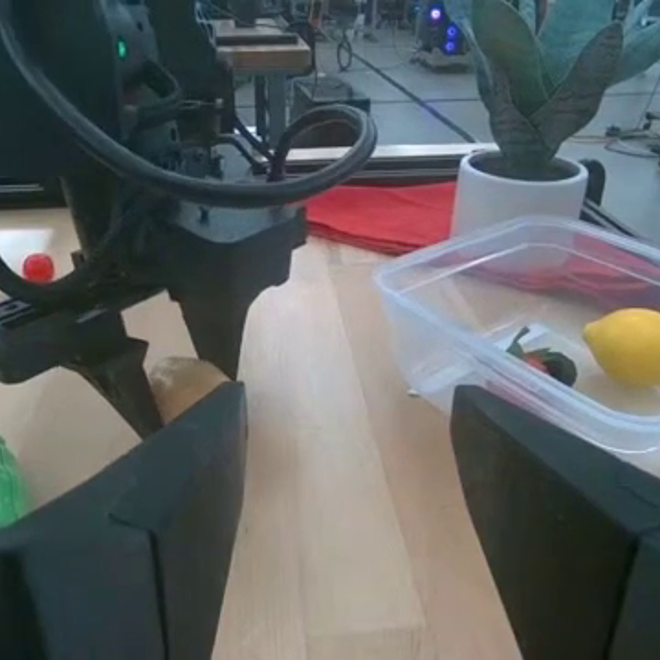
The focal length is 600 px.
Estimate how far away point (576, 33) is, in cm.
45.7
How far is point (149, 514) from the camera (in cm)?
6.3
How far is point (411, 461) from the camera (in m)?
0.306
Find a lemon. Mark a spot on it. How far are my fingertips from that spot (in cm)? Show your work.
Where the fingertips would meet: pixel (348, 424), depth ≈ 10.9 cm
Lemon: pixel (642, 343), depth ≈ 33.0 cm
Ahead = object depth − fingertip depth = 33.0 − 10.9 = 22.1 cm
Right of the fingertips ≈ 18.6 cm
Down from the fingertips ≈ -0.7 cm
Distance = √(ahead² + right² + down²) = √(22.1² + 18.6² + (-0.7)²) = 28.9 cm
